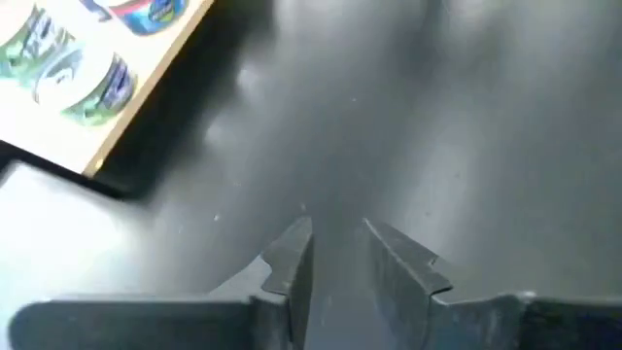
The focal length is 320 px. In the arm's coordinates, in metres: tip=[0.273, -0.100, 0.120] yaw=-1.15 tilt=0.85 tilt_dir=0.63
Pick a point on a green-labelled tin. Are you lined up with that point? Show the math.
Green-labelled tin: pixel (85, 83)
Where the gripper would land, going straight down: (371, 286)
Gap right in the picture: about -0.223 m
Gap up in the picture: about 0.162 m
Picture right, in the arm's axes = (cos(yaw), sin(yaw)) = (cos(-1.15), sin(-1.15)) = (0.408, -0.913)
Picture up, in the arm's axes = (-sin(yaw), cos(yaw)) = (0.913, 0.408)
Move = gap right * picture right + gap up * picture up = -0.223 * (0.408, -0.913) + 0.162 * (0.913, 0.408) = (0.057, 0.270) m
New position = tip + move = (0.273, -0.100) + (0.057, 0.270) = (0.330, 0.170) m
Length of the move = sqrt(0.057^2 + 0.270^2) = 0.276 m
Lined up (within 0.02 m)? 0.276 >= 0.02, so no
